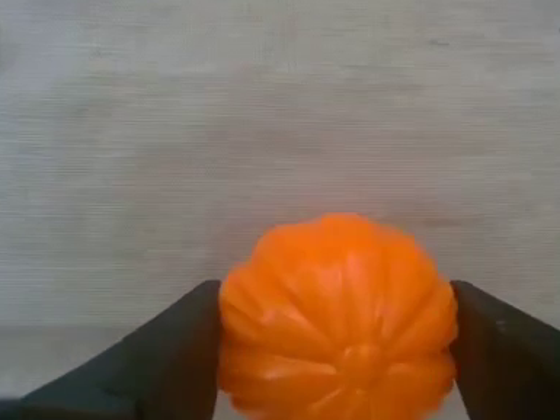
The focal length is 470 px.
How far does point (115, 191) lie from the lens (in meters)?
0.11

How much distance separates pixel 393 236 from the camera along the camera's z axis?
95mm

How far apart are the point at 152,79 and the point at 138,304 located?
2.13 inches

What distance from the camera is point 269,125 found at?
0.12m

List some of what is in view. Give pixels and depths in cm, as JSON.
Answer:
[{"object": "ribbed orange toy pumpkin", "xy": [339, 336], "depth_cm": 8.2}]

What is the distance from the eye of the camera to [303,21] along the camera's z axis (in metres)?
0.12

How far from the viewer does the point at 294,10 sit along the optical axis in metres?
0.12

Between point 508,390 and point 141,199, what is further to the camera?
point 141,199

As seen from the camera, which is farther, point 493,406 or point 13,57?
point 13,57

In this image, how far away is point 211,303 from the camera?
0.294 ft

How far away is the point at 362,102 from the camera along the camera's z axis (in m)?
0.12

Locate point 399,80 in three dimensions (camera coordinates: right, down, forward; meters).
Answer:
(0.030, -0.033, 0.120)

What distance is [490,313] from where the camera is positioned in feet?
0.27

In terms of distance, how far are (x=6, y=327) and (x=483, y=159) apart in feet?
0.41

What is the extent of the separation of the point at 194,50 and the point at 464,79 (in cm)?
6.8

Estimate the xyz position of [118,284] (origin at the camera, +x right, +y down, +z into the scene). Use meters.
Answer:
(-0.039, 0.018, 0.115)
